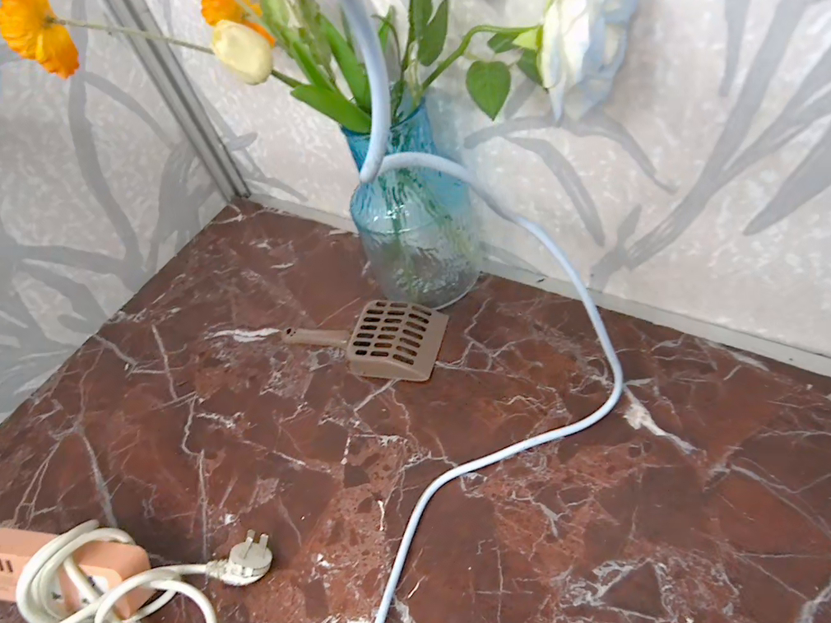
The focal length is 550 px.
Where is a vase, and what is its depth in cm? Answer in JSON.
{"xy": [413, 206], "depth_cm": 55.5}
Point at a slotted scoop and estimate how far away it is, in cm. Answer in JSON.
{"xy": [391, 344], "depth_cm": 58.3}
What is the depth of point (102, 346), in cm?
71.9
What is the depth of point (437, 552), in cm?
47.1
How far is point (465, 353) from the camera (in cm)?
58.4
